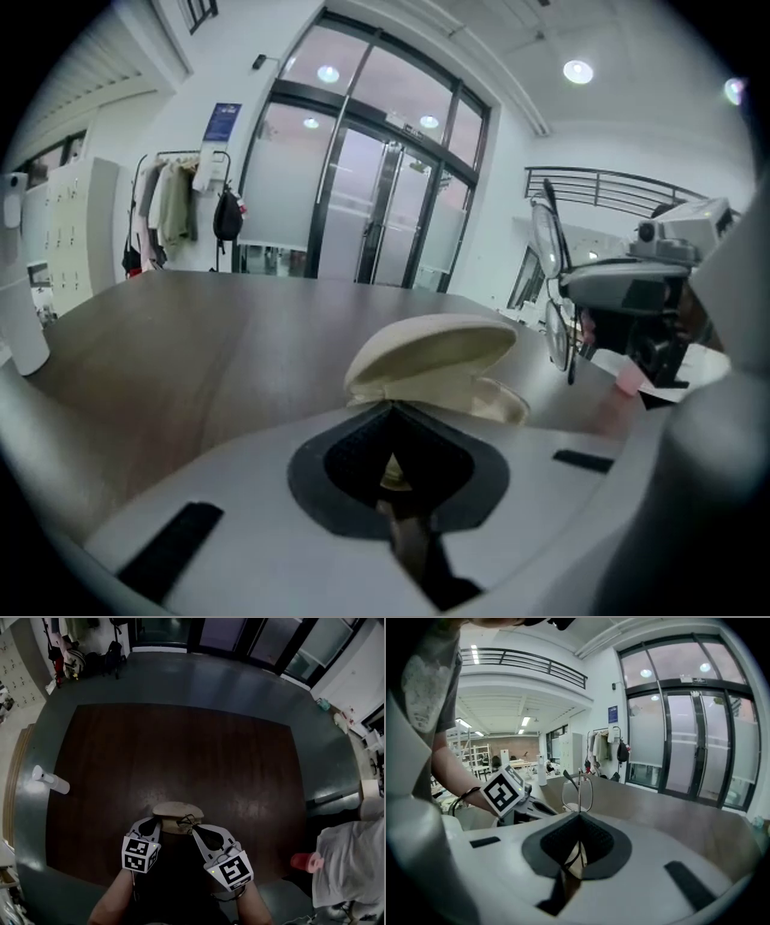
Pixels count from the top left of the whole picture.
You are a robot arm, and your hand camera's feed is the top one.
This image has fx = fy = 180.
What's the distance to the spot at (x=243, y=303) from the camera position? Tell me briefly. Roughly 0.26 metres from the viewpoint.
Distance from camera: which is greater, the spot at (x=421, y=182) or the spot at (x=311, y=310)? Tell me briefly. The spot at (x=421, y=182) is further.
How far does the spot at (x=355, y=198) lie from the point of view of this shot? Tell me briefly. 2.05 metres, roughly.
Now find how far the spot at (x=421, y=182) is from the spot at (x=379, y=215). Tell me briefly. Looks like 0.82 metres.
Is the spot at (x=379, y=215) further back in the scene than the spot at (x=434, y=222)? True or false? false
